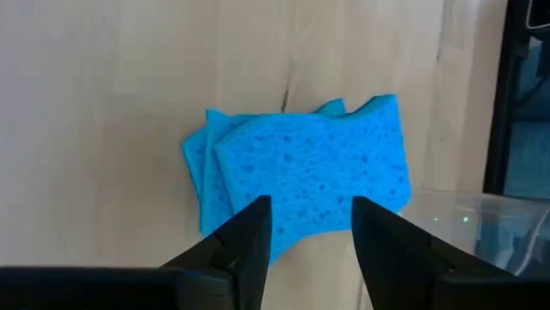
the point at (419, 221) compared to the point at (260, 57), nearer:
point at (260, 57)
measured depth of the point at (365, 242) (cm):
8.2
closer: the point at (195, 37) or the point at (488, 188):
point at (195, 37)
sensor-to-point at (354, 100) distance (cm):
23.2
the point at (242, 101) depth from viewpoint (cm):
19.3
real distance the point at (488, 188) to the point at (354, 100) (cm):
19.5
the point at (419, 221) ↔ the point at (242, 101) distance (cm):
19.5
